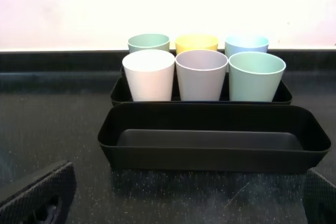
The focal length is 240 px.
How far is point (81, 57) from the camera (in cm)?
52.7
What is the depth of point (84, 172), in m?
0.295
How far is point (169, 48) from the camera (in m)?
0.489
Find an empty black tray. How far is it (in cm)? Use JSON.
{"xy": [203, 141], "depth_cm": 33.1}
